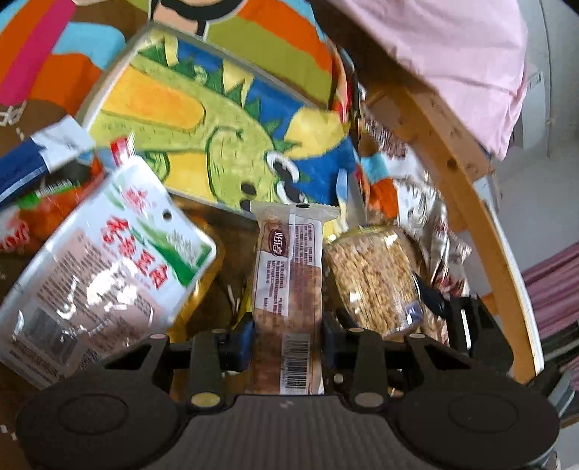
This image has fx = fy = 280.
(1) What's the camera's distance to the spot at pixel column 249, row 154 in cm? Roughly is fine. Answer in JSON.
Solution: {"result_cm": 31}
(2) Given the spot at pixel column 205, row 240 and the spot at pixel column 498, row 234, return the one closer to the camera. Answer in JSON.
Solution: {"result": "spot at pixel column 205, row 240"}
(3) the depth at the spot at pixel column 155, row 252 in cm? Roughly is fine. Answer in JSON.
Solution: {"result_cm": 17}
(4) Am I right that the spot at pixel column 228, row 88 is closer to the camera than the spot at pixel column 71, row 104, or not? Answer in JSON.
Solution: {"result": false}
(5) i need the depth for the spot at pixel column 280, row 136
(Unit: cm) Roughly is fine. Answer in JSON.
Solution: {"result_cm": 38}
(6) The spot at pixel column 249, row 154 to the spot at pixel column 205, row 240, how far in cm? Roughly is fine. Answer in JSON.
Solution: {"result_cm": 15}
